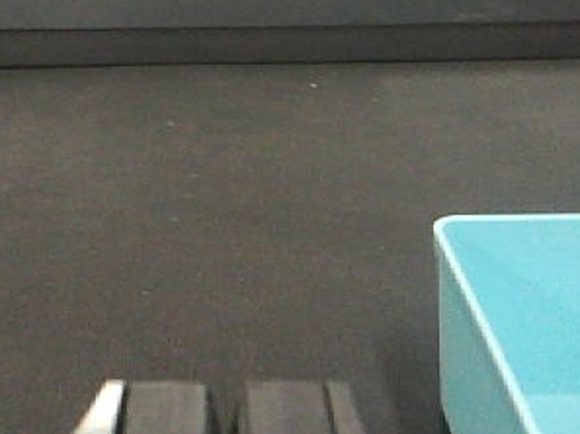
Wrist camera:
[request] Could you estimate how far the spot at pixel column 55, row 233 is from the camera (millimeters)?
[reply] ~659mm.
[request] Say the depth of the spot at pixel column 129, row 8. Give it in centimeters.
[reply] ~94.5cm.
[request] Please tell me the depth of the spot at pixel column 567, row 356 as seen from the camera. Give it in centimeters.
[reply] ~51.1cm.
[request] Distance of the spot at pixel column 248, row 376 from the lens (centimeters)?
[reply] ~52.1cm.
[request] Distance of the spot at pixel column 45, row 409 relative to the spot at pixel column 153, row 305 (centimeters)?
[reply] ~10.9cm.
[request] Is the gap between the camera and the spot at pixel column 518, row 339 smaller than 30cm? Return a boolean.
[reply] False
